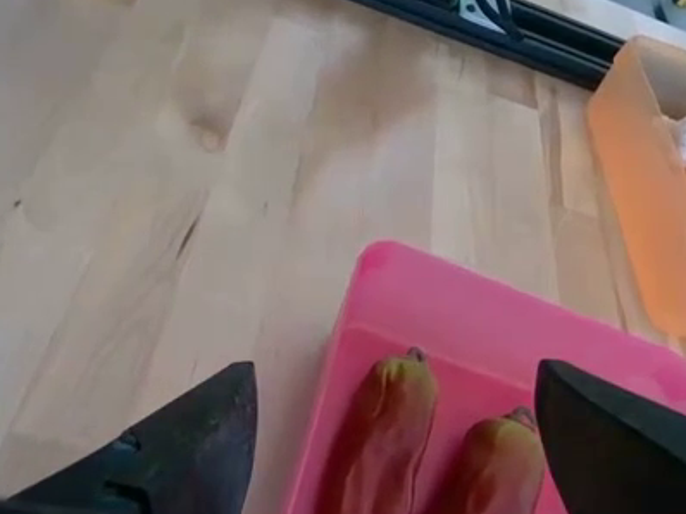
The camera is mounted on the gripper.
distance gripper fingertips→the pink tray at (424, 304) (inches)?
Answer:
approx. 7.1 in
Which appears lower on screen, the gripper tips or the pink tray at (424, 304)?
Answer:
the gripper tips
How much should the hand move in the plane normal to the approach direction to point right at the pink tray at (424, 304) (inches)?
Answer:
right 1.3 in, down 1.9 in
